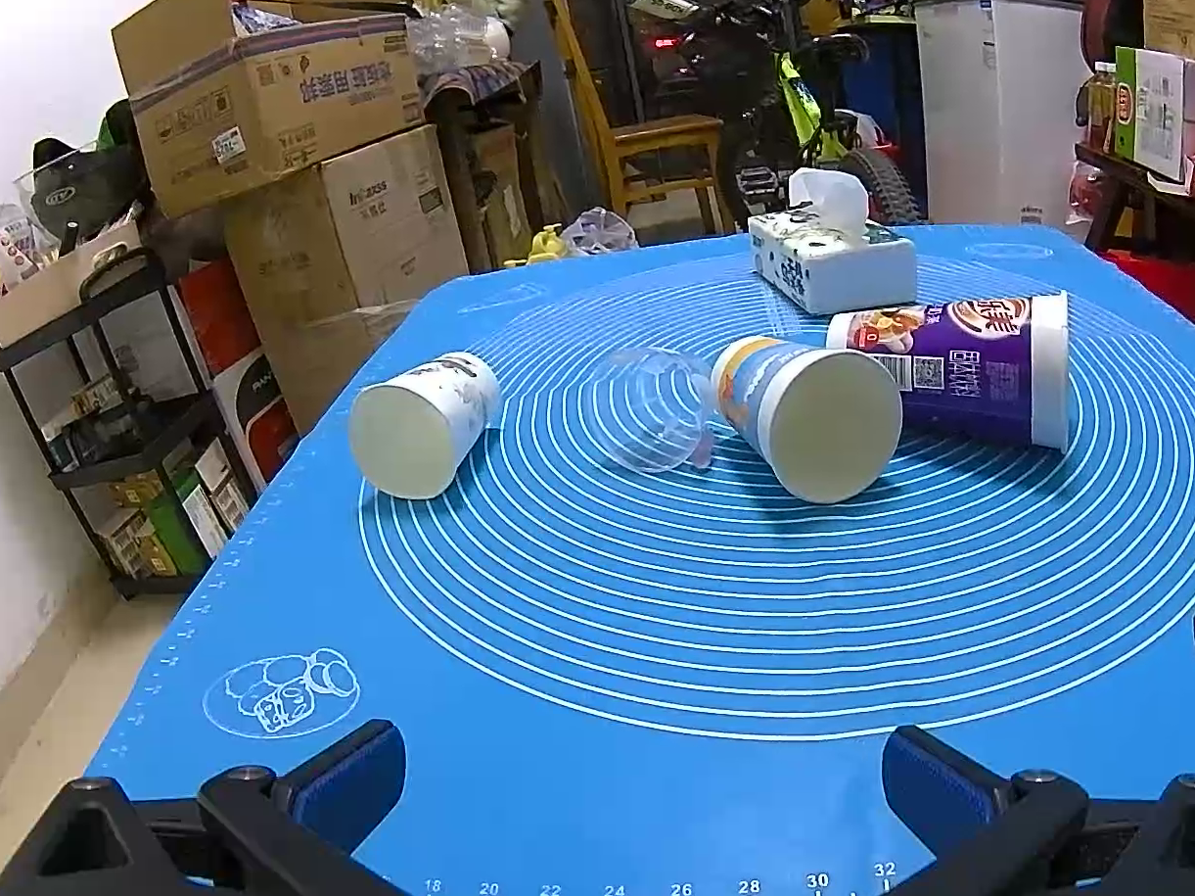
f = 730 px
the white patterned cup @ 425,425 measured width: 6.3 cm
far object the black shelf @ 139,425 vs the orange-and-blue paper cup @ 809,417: the black shelf
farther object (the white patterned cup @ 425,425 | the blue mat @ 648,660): the white patterned cup
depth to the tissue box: 47.2 cm
